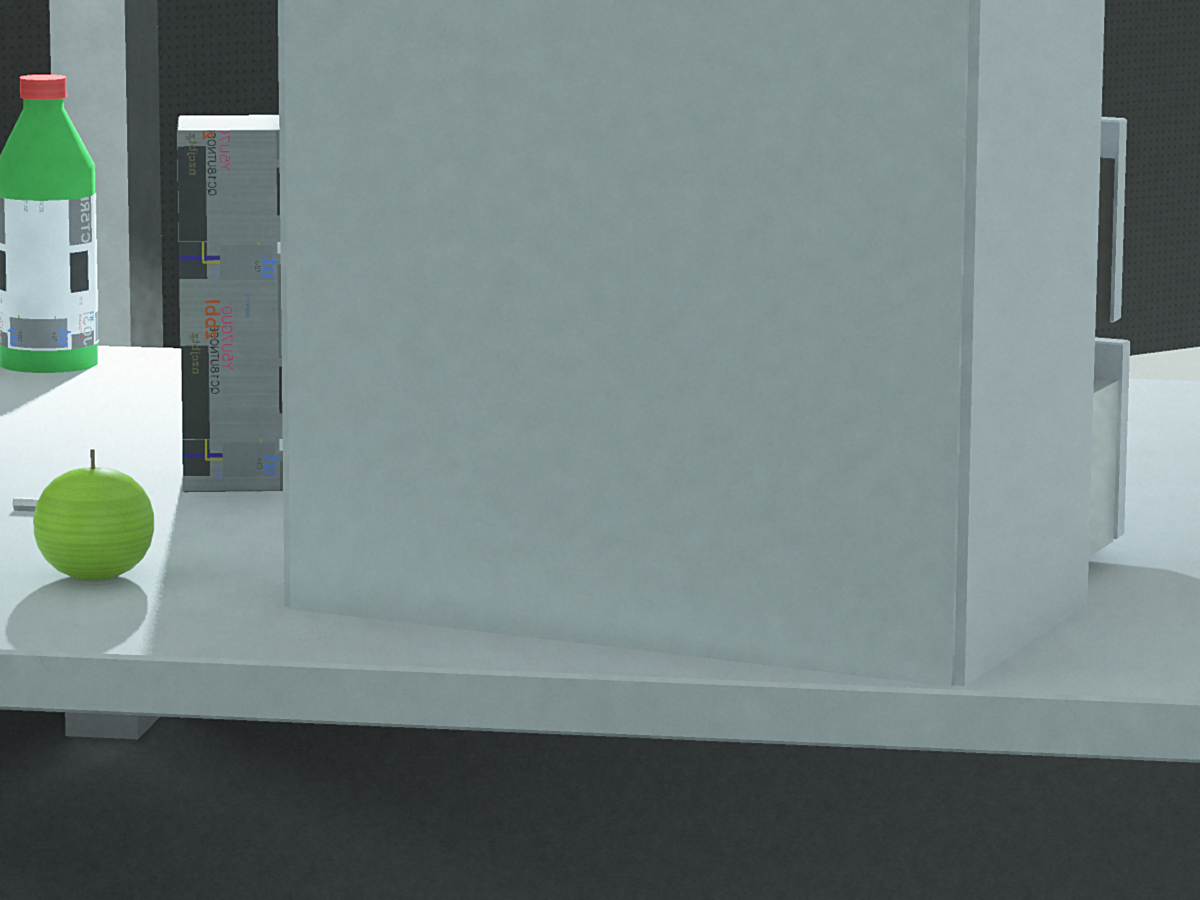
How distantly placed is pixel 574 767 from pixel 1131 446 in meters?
2.531

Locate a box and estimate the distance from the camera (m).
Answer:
(230, 303), 2.324 m

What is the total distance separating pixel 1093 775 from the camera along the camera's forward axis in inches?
194.46

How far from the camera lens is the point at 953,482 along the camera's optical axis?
190.7 cm

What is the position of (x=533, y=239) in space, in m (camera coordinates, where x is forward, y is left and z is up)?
(1.976, 0.032, 0.101)

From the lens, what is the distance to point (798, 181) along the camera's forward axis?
1.913m

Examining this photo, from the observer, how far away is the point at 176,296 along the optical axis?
21.487ft

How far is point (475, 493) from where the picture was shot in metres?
2.014

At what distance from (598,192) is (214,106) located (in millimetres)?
4635

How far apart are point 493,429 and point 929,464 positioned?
8.88 inches

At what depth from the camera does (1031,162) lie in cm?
194.8

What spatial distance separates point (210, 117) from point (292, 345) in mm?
355

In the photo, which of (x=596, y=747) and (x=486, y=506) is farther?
(x=596, y=747)

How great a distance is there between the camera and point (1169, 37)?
7.675 m

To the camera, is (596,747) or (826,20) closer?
(826,20)

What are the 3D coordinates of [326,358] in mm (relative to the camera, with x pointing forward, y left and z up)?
(2036, 135, 45)

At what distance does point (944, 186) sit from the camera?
1883 millimetres

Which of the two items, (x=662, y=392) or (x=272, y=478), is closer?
(x=662, y=392)
